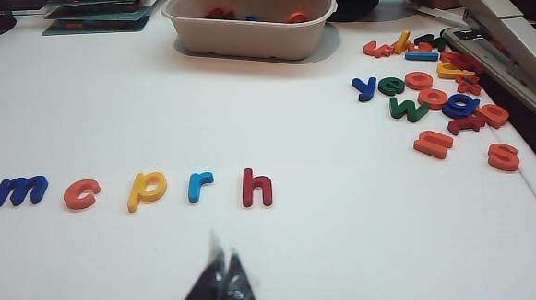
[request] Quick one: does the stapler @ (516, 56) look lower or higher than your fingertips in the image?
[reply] Higher
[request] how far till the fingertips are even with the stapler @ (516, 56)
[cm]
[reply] 27.6 cm
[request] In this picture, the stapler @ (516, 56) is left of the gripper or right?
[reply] Right
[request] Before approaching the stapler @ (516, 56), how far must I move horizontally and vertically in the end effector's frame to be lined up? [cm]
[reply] 22.3 cm right / 7.9 cm down
